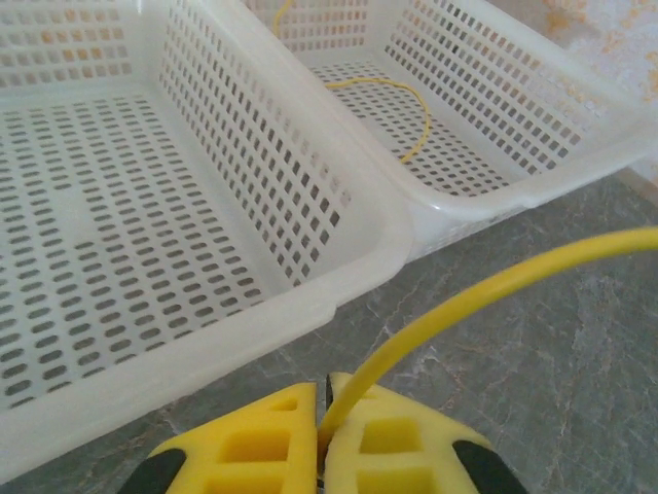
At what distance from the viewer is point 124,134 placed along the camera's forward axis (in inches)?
12.74

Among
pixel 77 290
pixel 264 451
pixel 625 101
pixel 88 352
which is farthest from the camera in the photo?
pixel 625 101

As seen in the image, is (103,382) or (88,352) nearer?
(103,382)

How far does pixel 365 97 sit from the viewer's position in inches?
16.96

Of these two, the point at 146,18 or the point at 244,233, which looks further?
the point at 146,18

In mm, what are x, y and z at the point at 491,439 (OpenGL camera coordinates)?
(98, -112, -234)

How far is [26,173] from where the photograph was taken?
27.9cm

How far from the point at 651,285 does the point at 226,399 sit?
1.184 ft

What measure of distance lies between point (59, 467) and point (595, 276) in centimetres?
39.1

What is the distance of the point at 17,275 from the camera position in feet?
0.76

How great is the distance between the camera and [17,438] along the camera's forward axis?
0.332 ft

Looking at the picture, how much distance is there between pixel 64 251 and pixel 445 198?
227 mm

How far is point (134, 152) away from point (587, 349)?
0.37m

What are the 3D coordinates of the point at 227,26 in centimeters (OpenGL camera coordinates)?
(-6.4, 14.7, -26.6)

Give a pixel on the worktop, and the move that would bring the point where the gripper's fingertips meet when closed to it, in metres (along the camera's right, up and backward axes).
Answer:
(535, 391), offset (0.135, -0.058, -0.165)

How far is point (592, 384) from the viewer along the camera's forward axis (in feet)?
0.89

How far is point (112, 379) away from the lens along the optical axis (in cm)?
11.5

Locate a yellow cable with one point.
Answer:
[483,293]

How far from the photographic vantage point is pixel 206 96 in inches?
11.70
